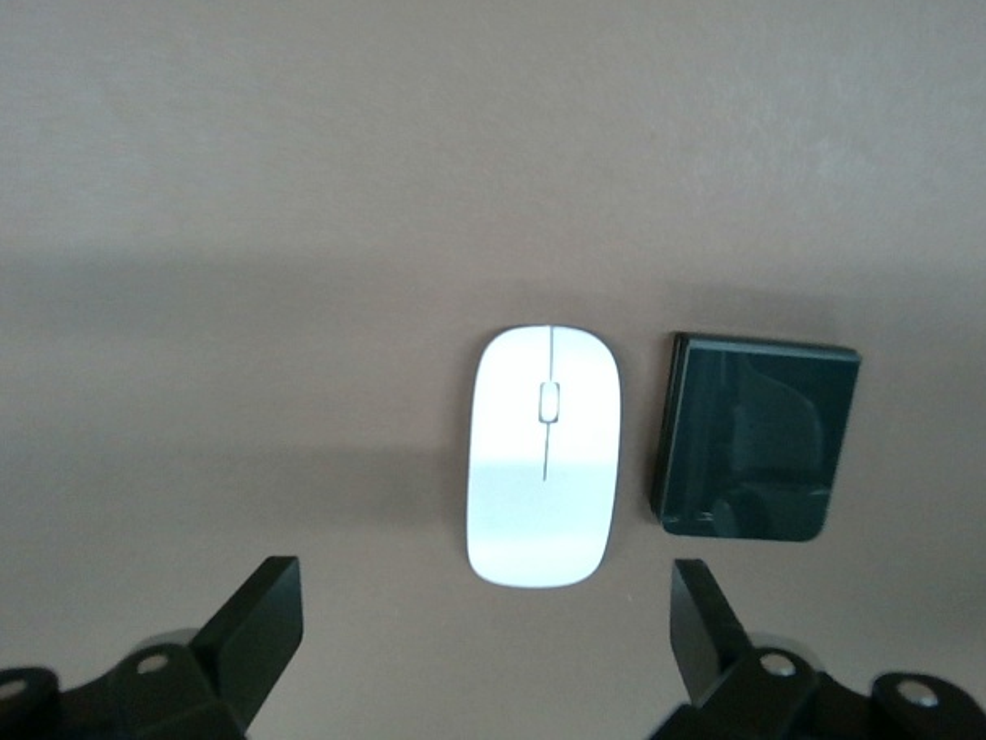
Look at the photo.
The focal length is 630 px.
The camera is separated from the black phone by 25.1 cm.
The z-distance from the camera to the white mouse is 23.6 cm.
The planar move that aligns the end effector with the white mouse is 1.6 cm right and 1.9 cm up.
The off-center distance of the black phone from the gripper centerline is 10.4 cm right.
